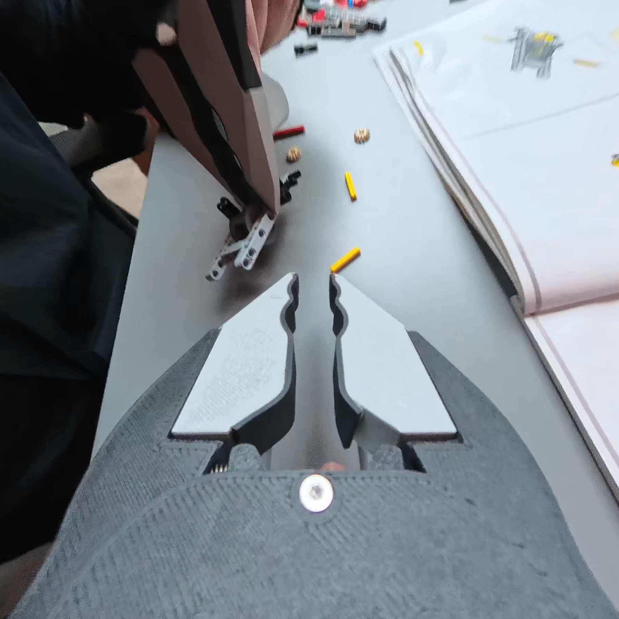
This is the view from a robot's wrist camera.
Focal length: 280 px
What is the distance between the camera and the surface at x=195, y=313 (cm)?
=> 20.9 centimetres
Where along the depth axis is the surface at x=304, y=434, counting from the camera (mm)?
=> 157 millimetres
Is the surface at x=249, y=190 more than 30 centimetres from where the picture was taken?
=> no
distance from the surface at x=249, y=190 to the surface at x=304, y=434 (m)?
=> 0.154 metres
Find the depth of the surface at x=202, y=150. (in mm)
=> 164 millimetres
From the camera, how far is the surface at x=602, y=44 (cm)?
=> 17.8 centimetres
